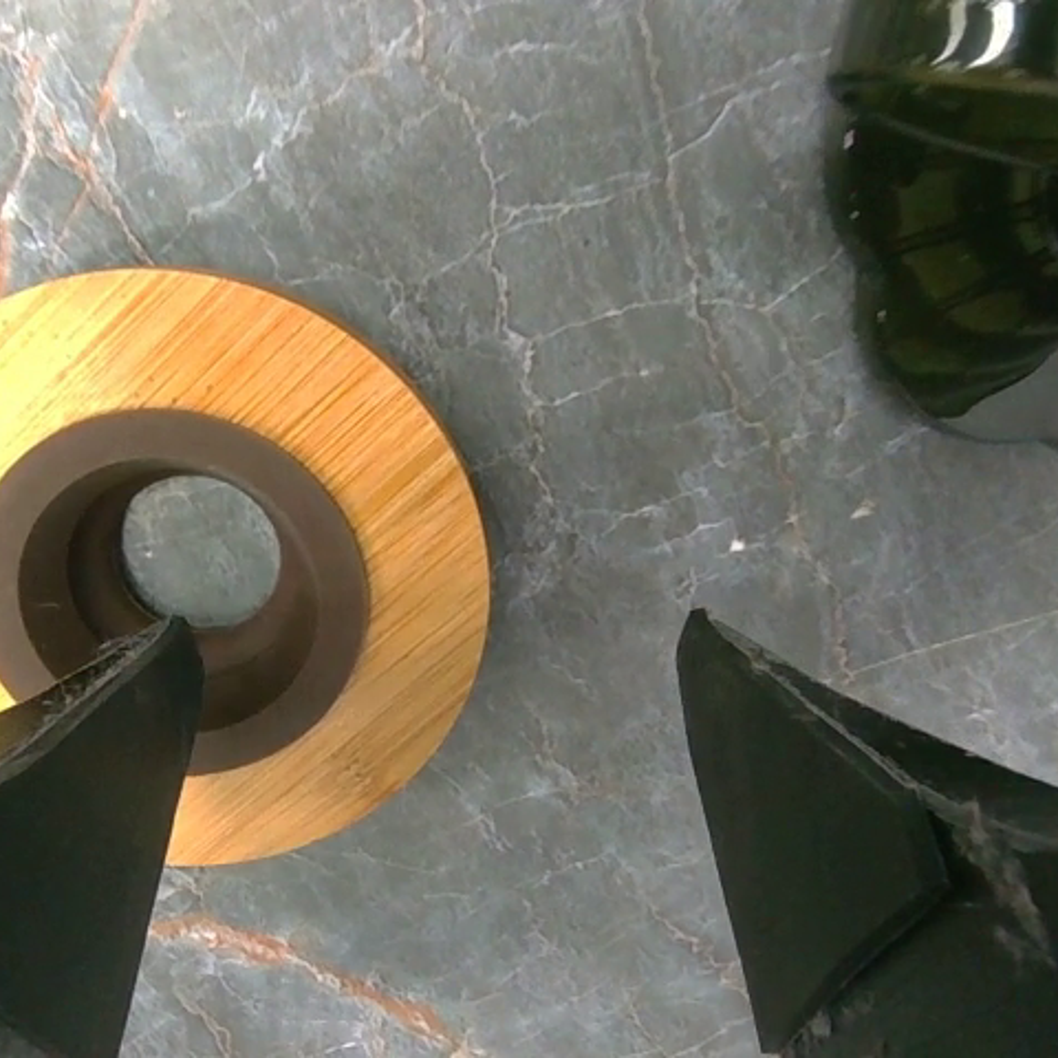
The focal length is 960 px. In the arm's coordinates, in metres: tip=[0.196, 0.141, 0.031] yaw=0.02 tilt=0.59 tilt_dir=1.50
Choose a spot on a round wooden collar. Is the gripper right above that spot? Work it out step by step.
Round wooden collar: at (131, 375)
Spot straight below the gripper: (436, 631)
Gap right in the picture ≈ -0.044 m
Gap up in the picture ≈ 0.041 m
Picture right, in the arm's axes = (cos(yaw), sin(yaw)) = (cos(0.02), sin(0.02)) = (1.000, 0.020)
Picture up, in the arm's axes = (-sin(yaw), cos(yaw)) = (-0.020, 1.000)
Move = gap right * picture right + gap up * picture up = -0.044 * (1.000, 0.020) + 0.041 * (-0.020, 1.000) = (-0.045, 0.040) m
New position = tip + move = (0.196, 0.141) + (-0.045, 0.040) = (0.151, 0.181) m
Distance to move = sqrt((-0.045)^2 + 0.040^2) = 0.060 m
Lined up (within 0.02 m)? 0.060 >= 0.02, so no
